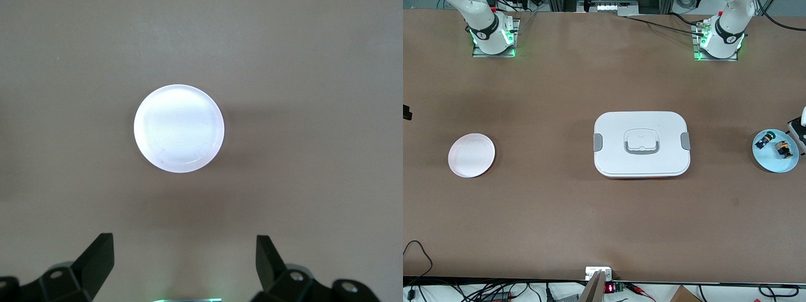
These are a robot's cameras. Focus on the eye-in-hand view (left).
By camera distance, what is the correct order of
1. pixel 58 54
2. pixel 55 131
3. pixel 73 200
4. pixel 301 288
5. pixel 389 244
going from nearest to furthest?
pixel 301 288, pixel 58 54, pixel 55 131, pixel 73 200, pixel 389 244

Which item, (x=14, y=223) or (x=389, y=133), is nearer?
(x=389, y=133)

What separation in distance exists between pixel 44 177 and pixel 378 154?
0.747 meters

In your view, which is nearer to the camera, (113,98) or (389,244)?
(113,98)

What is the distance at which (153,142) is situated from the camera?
1.696 feet

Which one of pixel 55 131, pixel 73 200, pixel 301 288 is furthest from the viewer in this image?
pixel 73 200

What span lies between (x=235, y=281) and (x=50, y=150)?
1.804ft

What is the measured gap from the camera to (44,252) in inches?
23.56

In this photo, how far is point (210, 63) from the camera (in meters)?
0.480

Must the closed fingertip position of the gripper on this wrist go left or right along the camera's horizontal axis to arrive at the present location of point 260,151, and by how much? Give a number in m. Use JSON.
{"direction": "right", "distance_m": 0.137}

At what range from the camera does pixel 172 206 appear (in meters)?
0.569

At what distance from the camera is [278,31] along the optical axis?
465 millimetres

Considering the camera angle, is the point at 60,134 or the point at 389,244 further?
the point at 389,244

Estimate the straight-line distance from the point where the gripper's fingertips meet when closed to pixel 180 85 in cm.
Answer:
37.1

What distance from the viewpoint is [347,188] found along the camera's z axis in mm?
560

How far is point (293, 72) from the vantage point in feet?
1.602

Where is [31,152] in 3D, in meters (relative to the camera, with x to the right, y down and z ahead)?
(-0.374, 0.000, 0.524)

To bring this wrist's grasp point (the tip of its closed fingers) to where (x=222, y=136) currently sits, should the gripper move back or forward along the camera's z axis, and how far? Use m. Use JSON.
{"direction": "forward", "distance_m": 0.347}

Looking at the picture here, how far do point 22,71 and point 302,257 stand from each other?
75.4 centimetres

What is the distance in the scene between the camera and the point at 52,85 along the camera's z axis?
486mm

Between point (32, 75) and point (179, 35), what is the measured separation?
0.998 ft

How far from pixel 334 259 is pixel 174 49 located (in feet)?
2.065

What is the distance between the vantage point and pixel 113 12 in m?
0.450

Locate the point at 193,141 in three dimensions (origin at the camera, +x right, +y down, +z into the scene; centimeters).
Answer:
(-1.9, -2.3, 52.0)

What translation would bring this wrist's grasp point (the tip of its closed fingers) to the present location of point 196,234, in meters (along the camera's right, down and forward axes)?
(-0.005, 0.140, 0.427)

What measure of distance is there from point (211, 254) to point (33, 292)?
0.551 meters

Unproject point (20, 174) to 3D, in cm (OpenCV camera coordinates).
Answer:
(-40.8, 5.0, 53.9)
